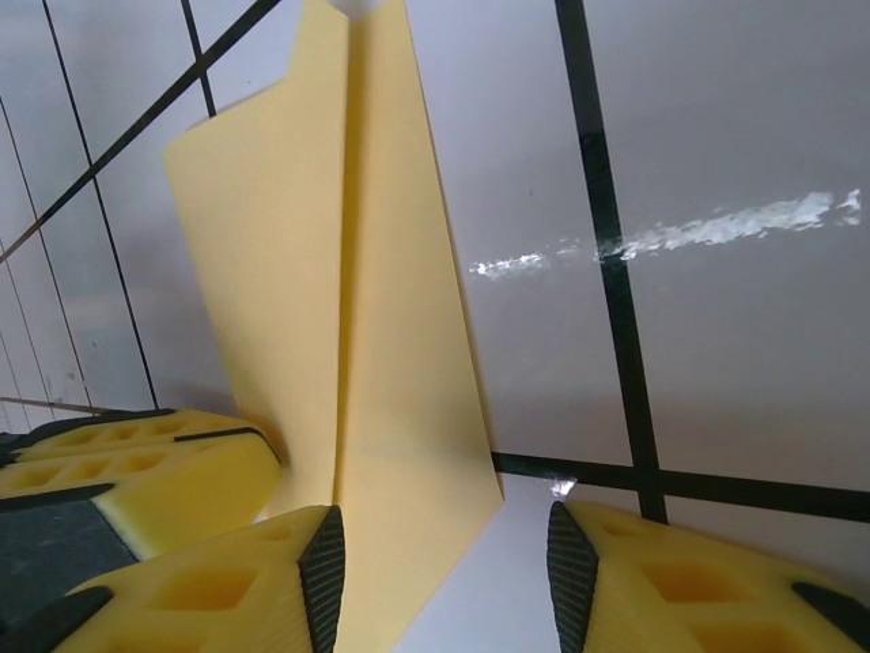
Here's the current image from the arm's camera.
finger alignment to the yellow paper located at (258,173): left 4.5 cm / up 4.9 cm
the yellow paper located at (258,173) along-axis offset from the fingertips: 6.6 cm
